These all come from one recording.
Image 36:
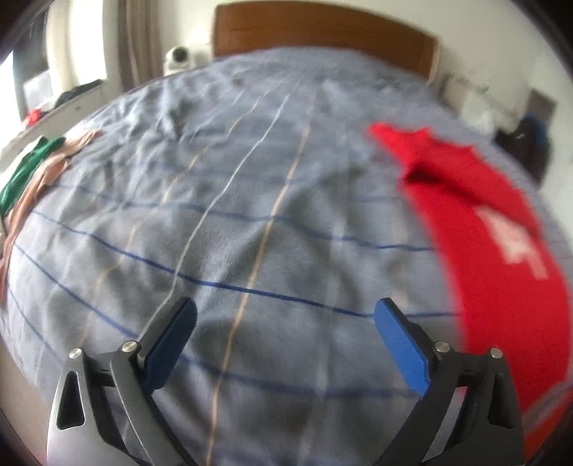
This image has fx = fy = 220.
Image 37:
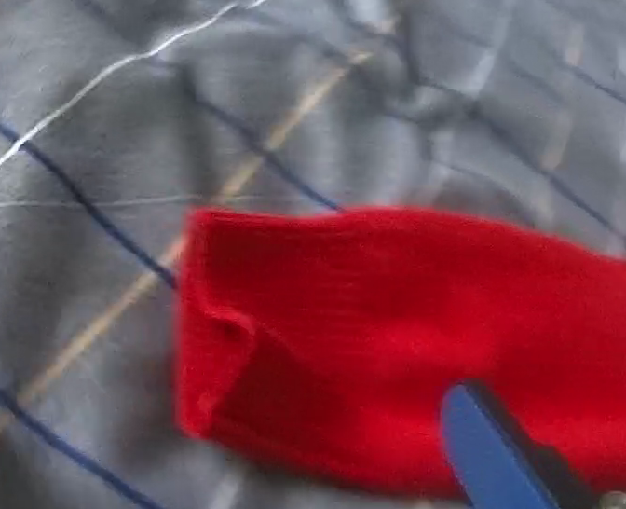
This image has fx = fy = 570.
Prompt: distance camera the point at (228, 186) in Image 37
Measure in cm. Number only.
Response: 15.2

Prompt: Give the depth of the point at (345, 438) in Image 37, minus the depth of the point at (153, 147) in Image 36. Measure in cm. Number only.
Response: -7.9

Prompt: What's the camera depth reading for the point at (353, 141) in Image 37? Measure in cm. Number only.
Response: 17.9

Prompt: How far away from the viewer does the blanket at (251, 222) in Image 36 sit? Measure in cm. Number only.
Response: 14.6

